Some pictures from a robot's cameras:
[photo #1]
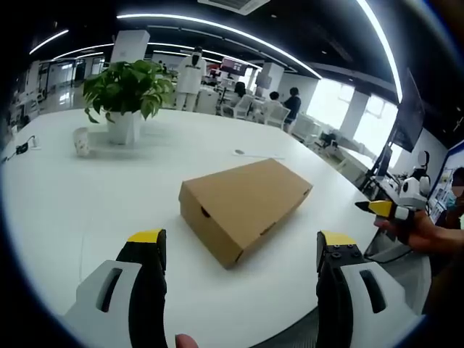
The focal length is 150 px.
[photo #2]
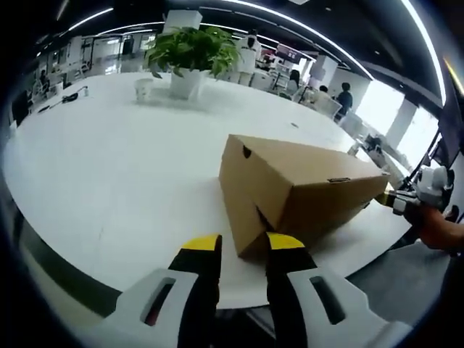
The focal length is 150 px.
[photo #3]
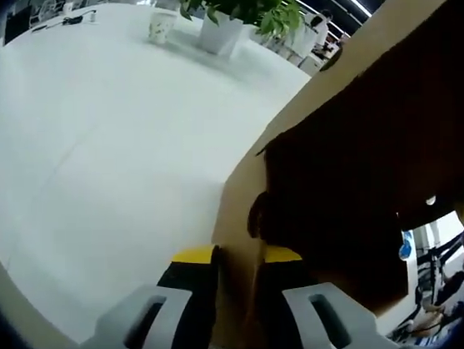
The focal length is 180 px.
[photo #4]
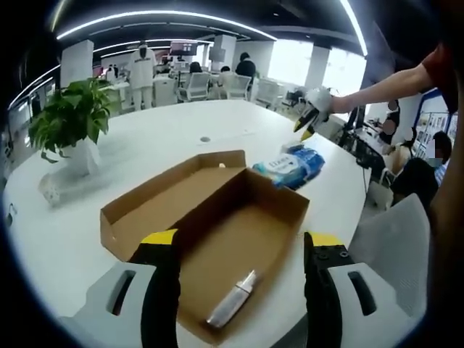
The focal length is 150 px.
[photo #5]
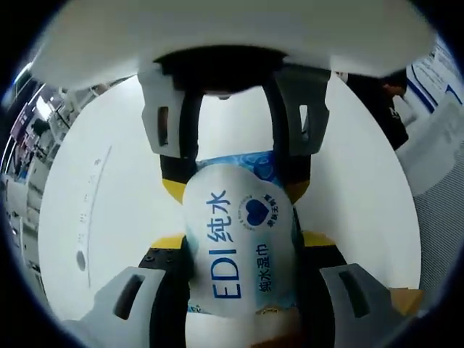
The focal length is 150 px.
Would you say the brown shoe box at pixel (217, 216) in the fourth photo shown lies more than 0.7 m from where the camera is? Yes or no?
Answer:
No.
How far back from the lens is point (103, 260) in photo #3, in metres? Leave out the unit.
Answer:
0.1
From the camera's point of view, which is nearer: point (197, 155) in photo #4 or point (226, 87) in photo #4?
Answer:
point (197, 155) in photo #4
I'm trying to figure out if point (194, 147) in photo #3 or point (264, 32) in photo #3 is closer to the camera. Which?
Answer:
point (194, 147) in photo #3
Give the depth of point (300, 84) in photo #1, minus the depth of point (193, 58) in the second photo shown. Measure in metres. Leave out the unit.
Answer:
5.0
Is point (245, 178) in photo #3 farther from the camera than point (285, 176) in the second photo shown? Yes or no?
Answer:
Yes.
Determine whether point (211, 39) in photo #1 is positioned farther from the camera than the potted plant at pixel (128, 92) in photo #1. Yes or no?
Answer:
Yes.
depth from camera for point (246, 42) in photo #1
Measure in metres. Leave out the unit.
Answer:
4.0
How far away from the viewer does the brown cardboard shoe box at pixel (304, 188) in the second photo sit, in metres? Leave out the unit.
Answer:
0.1
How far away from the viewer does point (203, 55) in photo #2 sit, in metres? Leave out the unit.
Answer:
0.4
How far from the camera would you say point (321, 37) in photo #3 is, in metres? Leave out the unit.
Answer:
1.7
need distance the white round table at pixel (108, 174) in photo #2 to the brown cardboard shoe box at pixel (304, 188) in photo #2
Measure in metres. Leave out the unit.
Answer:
0.3
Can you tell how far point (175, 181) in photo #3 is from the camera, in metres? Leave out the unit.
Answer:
0.2
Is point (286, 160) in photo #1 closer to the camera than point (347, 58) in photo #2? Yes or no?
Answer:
Yes.
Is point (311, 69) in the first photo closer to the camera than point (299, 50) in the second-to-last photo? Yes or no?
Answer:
No.
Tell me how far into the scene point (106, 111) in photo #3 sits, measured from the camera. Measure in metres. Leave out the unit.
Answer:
0.2
